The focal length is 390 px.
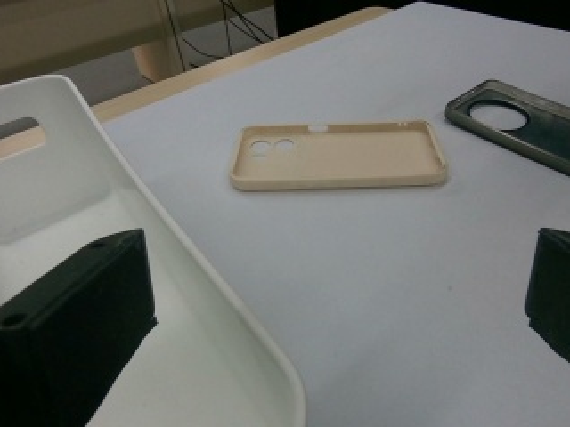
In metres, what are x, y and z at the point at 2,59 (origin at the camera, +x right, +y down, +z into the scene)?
(-0.968, -0.530, 1.381)

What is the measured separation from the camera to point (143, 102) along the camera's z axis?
482 mm

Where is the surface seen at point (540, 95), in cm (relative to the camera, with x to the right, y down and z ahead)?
(25.7, -11.9, 37.0)

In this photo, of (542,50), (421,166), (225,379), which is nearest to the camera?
(225,379)

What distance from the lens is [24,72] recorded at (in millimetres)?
1438

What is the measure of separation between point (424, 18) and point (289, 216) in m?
0.458

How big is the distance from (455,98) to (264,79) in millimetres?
212

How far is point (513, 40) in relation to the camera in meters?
0.473

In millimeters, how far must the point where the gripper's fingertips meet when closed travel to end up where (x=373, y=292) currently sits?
121

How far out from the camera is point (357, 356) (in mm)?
195

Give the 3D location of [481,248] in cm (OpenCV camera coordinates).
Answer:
(12.6, 2.2, 23.9)

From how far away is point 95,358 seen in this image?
7.2cm

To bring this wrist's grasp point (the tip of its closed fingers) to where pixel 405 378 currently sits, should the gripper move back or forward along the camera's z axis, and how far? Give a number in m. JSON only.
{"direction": "forward", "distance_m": 0.072}

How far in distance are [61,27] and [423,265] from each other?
1.642 metres

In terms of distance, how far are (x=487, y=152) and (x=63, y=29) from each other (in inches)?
63.15

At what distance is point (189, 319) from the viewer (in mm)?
223

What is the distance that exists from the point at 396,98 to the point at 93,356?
0.382 meters

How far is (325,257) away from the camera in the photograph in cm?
24.6

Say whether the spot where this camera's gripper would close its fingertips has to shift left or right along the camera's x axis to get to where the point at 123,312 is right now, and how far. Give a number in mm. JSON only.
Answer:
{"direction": "left", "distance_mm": 49}

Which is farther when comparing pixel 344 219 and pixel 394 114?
pixel 394 114

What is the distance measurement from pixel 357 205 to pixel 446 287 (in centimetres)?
8.7

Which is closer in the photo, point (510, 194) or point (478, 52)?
point (510, 194)

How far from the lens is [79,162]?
29.0 cm

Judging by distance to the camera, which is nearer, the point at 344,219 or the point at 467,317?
the point at 467,317

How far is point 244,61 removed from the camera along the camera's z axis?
21.78 inches

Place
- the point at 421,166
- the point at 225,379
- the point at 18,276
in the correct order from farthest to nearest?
1. the point at 421,166
2. the point at 18,276
3. the point at 225,379

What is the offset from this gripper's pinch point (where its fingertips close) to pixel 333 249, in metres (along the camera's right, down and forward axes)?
(0.016, 0.016, 0.137)
